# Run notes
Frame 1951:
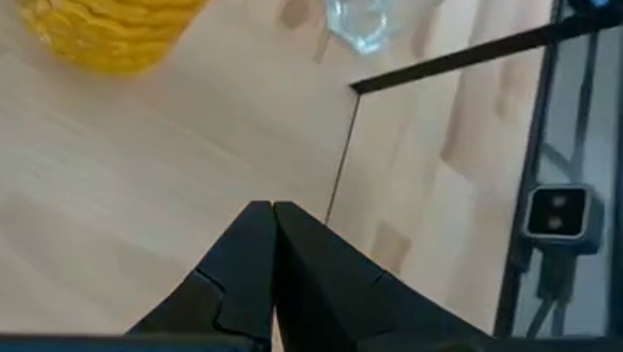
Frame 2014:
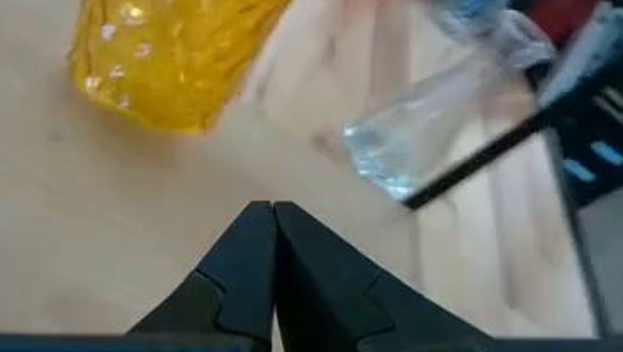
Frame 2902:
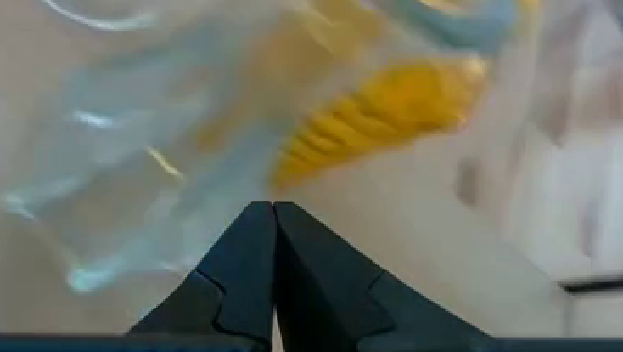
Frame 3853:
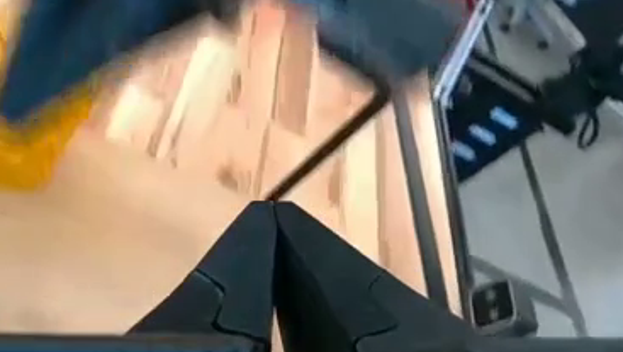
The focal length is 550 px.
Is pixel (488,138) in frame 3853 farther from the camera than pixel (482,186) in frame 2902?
Yes.
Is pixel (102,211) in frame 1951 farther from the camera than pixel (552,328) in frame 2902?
No.
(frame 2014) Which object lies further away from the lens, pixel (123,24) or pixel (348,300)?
pixel (123,24)
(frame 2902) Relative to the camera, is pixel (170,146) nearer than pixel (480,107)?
Yes.
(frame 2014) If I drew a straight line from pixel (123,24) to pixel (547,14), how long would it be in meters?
0.593
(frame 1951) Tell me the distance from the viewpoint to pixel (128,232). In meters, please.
0.216
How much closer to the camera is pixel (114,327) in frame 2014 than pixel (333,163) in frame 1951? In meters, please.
0.129
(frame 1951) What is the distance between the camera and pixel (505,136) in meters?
0.478
